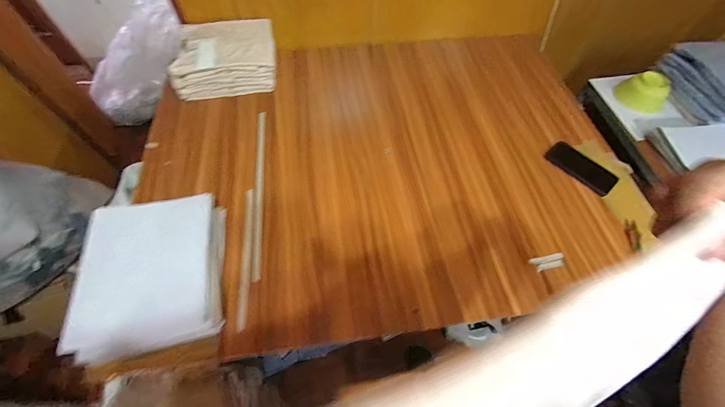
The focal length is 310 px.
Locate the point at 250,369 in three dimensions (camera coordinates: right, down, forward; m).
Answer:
(-0.298, 0.444, 0.830)

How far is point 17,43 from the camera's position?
124.8cm

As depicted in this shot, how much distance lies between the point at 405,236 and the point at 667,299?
45.5 cm

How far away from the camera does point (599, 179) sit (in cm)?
77.3

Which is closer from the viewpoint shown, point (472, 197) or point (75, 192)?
point (472, 197)

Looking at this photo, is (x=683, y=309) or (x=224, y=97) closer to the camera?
(x=683, y=309)

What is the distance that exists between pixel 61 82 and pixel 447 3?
1.73 meters

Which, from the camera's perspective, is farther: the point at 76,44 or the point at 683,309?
the point at 76,44

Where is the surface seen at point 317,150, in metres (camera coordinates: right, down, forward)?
(-0.117, -0.137, 0.809)

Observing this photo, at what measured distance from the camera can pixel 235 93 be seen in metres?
0.89

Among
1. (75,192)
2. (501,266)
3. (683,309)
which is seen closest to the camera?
(683,309)

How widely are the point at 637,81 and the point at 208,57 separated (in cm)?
122.2

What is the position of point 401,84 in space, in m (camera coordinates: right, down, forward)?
(0.118, -0.361, 0.947)

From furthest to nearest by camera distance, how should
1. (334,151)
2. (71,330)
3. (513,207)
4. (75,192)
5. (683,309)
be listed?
(75,192) > (334,151) > (513,207) > (71,330) > (683,309)

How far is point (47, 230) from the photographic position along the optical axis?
42.47 inches

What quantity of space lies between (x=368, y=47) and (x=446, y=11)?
10.93 inches

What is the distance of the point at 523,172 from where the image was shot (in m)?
0.80

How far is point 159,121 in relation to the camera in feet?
2.78

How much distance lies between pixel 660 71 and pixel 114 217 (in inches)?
57.12

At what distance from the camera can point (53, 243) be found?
3.568ft

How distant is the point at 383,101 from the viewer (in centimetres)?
91.5

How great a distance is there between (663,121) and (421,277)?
937 millimetres

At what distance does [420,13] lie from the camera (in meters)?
1.03
